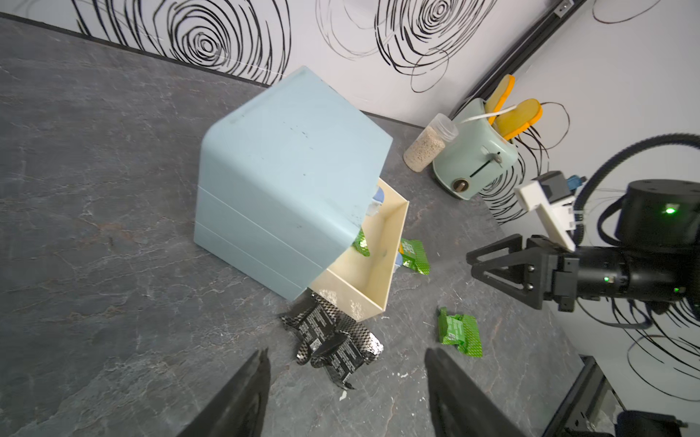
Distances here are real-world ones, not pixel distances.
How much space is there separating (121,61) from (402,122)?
0.647 meters

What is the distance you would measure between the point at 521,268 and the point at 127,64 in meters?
0.618

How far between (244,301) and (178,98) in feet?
1.017

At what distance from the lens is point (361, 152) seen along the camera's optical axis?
0.820 ft

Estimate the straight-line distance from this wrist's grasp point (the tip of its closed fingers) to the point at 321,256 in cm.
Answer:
12.0

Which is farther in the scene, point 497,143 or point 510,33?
point 510,33

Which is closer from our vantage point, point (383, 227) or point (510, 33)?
point (383, 227)

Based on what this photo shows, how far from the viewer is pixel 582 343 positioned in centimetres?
62.9

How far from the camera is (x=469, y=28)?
63.0 centimetres

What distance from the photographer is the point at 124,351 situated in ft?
0.708

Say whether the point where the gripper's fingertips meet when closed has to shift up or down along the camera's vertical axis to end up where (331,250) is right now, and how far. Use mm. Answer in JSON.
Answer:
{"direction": "up", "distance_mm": 27}

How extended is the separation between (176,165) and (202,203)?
0.147m

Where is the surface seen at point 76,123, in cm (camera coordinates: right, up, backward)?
(-31.7, 10.7, -28.6)

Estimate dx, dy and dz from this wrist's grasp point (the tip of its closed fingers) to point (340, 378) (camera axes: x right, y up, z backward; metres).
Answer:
(-0.009, -0.118, -0.183)

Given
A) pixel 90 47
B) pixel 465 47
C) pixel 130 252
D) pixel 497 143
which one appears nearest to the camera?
pixel 130 252

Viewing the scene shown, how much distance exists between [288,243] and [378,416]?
23.7cm

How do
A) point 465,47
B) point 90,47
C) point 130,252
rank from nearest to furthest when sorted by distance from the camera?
point 130,252 < point 90,47 < point 465,47

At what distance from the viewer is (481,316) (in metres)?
0.482

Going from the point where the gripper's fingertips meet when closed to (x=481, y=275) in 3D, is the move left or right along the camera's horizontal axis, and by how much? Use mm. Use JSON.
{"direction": "right", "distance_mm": 173}

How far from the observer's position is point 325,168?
211mm

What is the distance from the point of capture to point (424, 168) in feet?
2.053

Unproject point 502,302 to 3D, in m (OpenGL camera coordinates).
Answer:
(0.342, -0.169, -0.542)

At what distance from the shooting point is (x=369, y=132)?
277mm

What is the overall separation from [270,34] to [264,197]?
0.437 m

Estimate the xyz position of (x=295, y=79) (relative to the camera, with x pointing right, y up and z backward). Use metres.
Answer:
(-0.054, 0.135, -0.251)

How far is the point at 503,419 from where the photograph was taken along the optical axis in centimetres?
6.1
